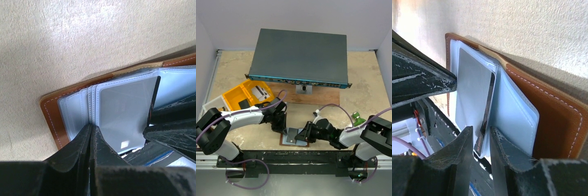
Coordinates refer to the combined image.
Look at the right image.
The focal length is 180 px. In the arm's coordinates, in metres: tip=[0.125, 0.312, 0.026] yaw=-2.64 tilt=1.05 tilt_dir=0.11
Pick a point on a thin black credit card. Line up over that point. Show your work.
Thin black credit card: pixel (488, 106)
Spot straight below the gripper: (481, 131)
Error right in the picture ≈ 0.006 m
Error up in the picture ≈ 0.025 m
Picture right, in the arm's axes = (cos(yaw), sin(yaw)) = (cos(-2.64), sin(-2.64)) = (-0.877, -0.481)
Picture up, in the arm's axes = (-sin(yaw), cos(yaw)) = (0.481, -0.877)
Move = error right × picture right + error up × picture up = 0.006 × (-0.877, -0.481) + 0.025 × (0.481, -0.877) = (0.007, -0.025) m
Target = tip + move = (0.125, 0.312) + (0.007, -0.025) = (0.132, 0.287) m
Distance to move = √(0.007² + (-0.025)²) = 0.026 m
Lined up before moving (within 0.02 m)? 0.026 ≥ 0.02, so no
